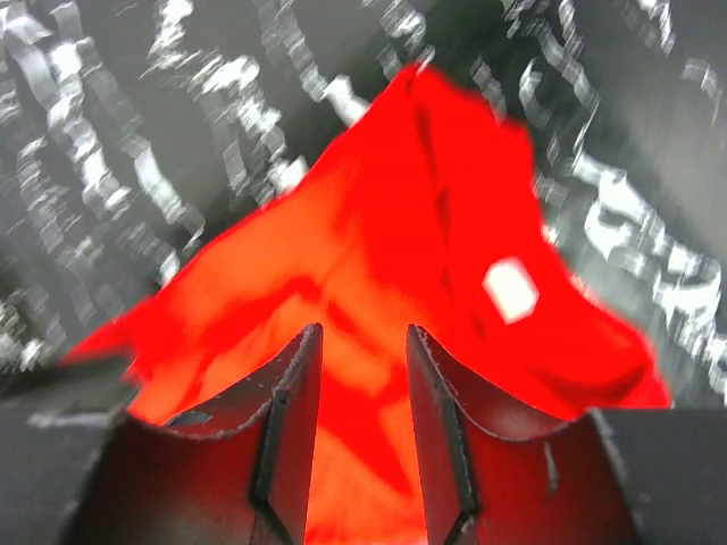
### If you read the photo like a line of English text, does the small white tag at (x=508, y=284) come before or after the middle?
After.

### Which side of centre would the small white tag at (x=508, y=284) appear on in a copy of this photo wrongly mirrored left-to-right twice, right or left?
Right.

